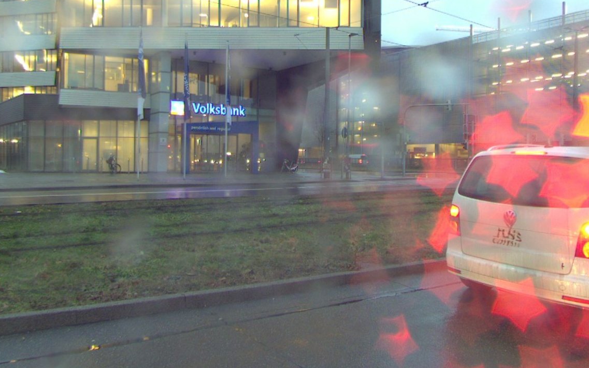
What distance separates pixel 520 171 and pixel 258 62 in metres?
37.2

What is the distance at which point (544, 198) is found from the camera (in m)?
4.89

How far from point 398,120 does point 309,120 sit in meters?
10.1

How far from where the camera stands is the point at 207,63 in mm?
39380

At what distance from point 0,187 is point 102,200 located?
6.16m

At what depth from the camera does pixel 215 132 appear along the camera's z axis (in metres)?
44.7

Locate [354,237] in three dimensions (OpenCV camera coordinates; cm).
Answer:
(92, 79, 819)

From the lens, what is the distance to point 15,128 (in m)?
38.0

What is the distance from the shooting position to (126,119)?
36.9 m

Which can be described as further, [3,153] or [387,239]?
[3,153]

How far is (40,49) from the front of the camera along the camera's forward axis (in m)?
50.7

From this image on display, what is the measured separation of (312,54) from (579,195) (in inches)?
1339

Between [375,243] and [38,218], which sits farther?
[38,218]

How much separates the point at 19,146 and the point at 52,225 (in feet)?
108

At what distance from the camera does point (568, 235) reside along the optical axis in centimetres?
468

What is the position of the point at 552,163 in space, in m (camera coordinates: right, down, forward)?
(2.35, -0.19, 4.91)

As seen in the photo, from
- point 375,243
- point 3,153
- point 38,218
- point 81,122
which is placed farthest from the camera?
point 3,153

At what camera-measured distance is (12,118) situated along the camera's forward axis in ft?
128

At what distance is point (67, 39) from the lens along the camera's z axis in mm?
33189

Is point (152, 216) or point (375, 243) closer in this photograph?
point (375, 243)

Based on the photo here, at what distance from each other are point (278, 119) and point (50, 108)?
18022 millimetres

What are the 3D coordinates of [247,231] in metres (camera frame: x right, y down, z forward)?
(-0.78, 0.73, 8.30)

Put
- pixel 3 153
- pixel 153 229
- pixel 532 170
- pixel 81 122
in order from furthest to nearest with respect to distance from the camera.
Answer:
pixel 3 153 > pixel 81 122 > pixel 153 229 > pixel 532 170
